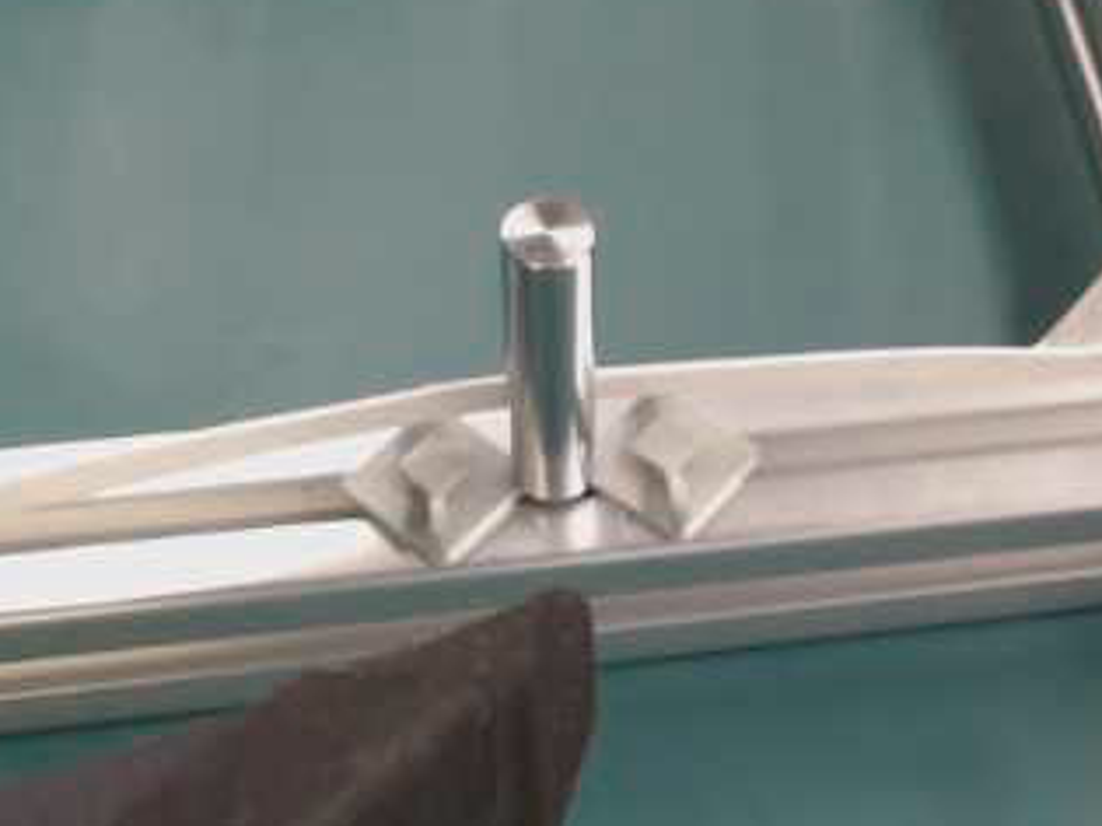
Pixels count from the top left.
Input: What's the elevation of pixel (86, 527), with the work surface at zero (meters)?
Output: 0.027 m
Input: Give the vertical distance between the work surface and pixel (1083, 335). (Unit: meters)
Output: 0.021 m
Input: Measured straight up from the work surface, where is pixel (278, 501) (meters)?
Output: 0.028 m
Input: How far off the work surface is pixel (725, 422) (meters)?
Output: 0.032 m
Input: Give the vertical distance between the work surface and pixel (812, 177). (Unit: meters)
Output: 0.000 m
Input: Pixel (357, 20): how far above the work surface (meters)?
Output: 0.000 m
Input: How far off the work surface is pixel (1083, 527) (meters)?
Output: 0.021 m
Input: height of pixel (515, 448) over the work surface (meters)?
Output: 0.037 m
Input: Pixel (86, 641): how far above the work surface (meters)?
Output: 0.021 m
